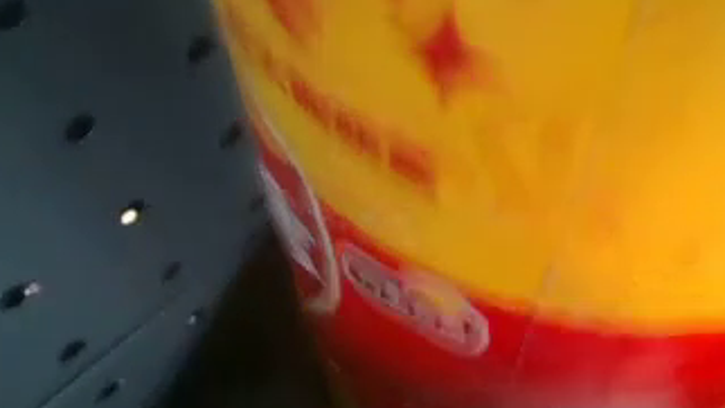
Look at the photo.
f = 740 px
[request] What's the camera's distance to the surface at (151, 102)?
Options: 14.7 centimeters | 8.9 centimeters
[reply] 14.7 centimeters
[request] Okay, the surface at (28, 379) versus the surface at (86, 125): which one's closer to the camera?
Options: the surface at (86, 125) | the surface at (28, 379)
[reply] the surface at (86, 125)
[request] The surface at (91, 176) — depth?
Options: 1.7 centimeters | 3.6 centimeters | 7.3 centimeters | 14.9 centimeters
[reply] 14.9 centimeters
[request] Depth comparison between the surface at (138, 125) and the surface at (37, 404): which is farther?
Options: the surface at (37, 404) | the surface at (138, 125)
[reply] the surface at (37, 404)
[request] Compute the depth of the surface at (217, 179) in camera coordinates.
Options: 17.6 centimeters | 36.1 centimeters | 151.3 centimeters | 73.9 centimeters
[reply] 17.6 centimeters
[request] Roughly how far is the surface at (37, 404) from the surface at (217, 179) in the actual scene?
Options: 9.9 centimeters | 6.6 centimeters
[reply] 6.6 centimeters
[request] Could you work out the distance between the surface at (151, 102) and the surface at (86, 125), in cm?
[reply] 1.3 centimeters.
